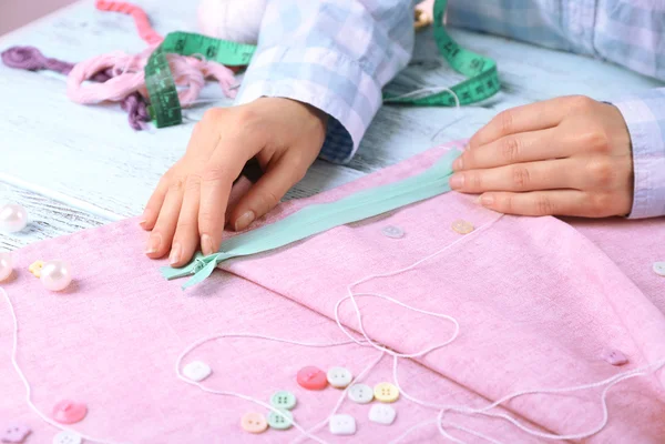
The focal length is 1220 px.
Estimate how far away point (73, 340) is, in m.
0.971
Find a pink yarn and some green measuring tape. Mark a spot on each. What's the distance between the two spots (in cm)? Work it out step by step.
Pink yarn: pixel (135, 78), depth ≈ 133.8 cm
Green measuring tape: pixel (164, 76), depth ≈ 133.2 cm
Offset across the image ≈ 3.2 cm
Depth offset = 133.8 - 133.2 = 0.6 cm
Distance = √(offset across the image² + depth offset²) = √(3.2² + 0.6²) = 3.3 cm
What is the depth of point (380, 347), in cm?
97.7
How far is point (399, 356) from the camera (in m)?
0.970
